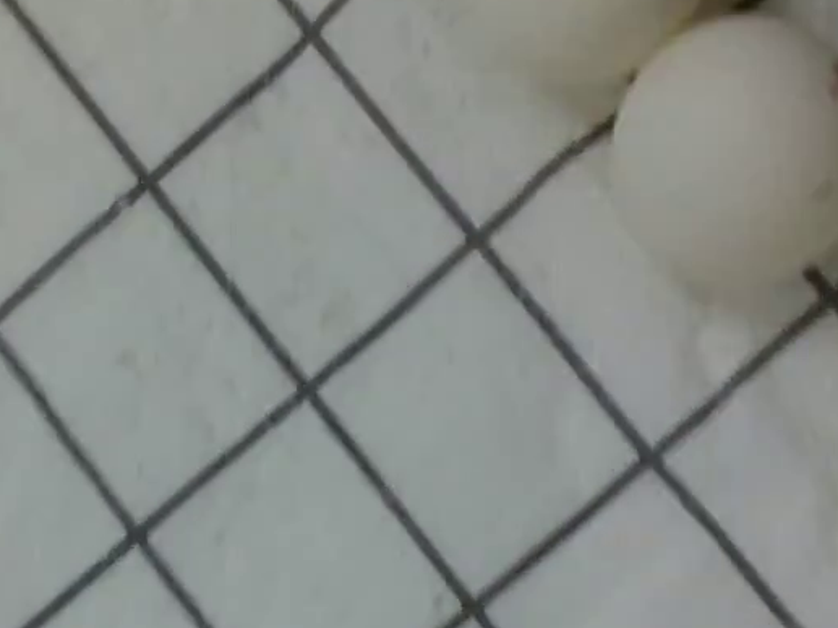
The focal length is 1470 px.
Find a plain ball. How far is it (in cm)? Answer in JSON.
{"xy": [746, 143], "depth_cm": 23.8}
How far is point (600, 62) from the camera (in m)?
0.256
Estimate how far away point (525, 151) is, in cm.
27.5
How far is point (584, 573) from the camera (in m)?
0.268
